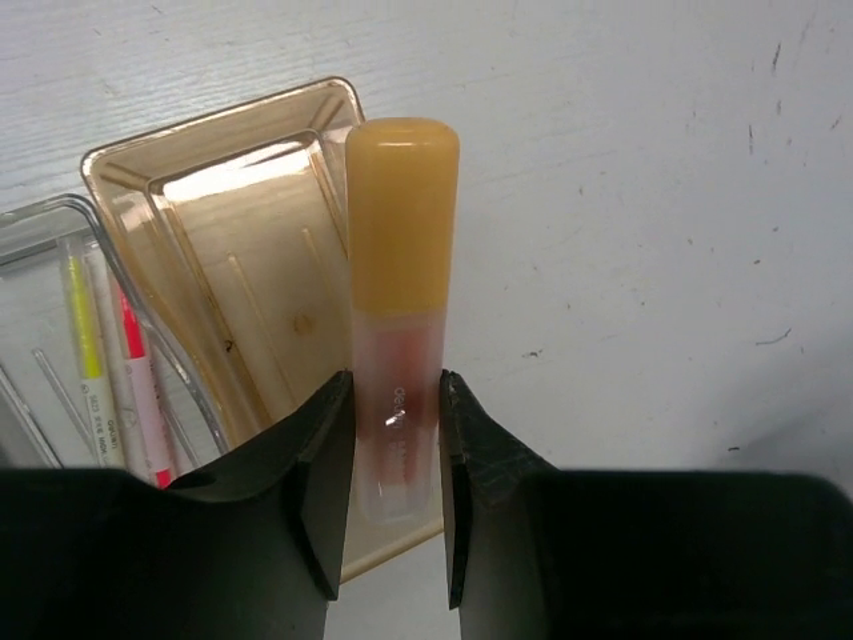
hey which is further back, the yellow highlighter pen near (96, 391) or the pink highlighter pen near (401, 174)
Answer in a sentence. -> Given the yellow highlighter pen near (96, 391) and the pink highlighter pen near (401, 174), the farther one from the lens is the yellow highlighter pen.
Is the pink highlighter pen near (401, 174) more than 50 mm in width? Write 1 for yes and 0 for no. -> 0
